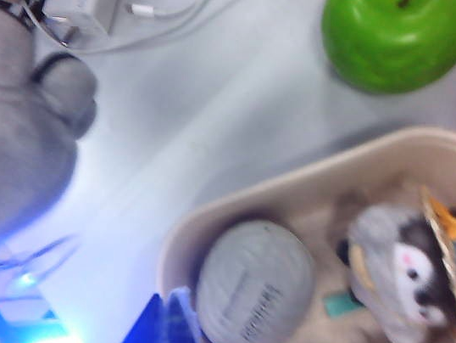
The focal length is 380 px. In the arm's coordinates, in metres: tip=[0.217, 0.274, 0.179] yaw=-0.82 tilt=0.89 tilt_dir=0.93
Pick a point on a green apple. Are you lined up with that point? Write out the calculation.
Green apple: at (393, 25)
Going straight down, the gripper lands at: (227, 286)
Gap right in the picture ≈ 0.086 m
Gap up in the picture ≈ 0.124 m
Picture right, in the arm's axes = (cos(yaw), sin(yaw)) = (cos(-0.82), sin(-0.82)) = (0.682, -0.731)
Picture up, in the arm's axes = (-sin(yaw), cos(yaw)) = (0.731, 0.682)
Move = gap right · picture right + gap up · picture up = 0.086 · (0.682, -0.731) + 0.124 · (0.731, 0.682) = (0.149, 0.022) m
Goal = tip + move = (0.217, 0.274) + (0.149, 0.022) = (0.366, 0.296) m
Length of the move = √(0.149² + 0.022²) = 0.151 m
Lined up (within 0.02 m)? 0.151 ≥ 0.02, so no
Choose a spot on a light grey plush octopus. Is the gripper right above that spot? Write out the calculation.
Light grey plush octopus: at (5, 122)
Going straight down, the gripper lands at: (227, 286)
Gap right in the picture ≈ -0.039 m
Gap up in the picture ≈ 0.042 m
Picture right, in the arm's axes = (cos(yaw), sin(yaw)) = (cos(-0.82), sin(-0.82)) = (0.682, -0.731)
Picture up, in the arm's axes = (-sin(yaw), cos(yaw)) = (0.731, 0.682)
Move = gap right · picture right + gap up · picture up = -0.039 · (0.682, -0.731) + 0.042 · (0.731, 0.682) = (0.004, 0.057) m
Goal = tip + move = (0.217, 0.274) + (0.004, 0.057) = (0.221, 0.331) m
Length of the move = √(0.004² + 0.057²) = 0.057 m
Lined up (within 0.02 m)? 0.057 ≥ 0.02, so no
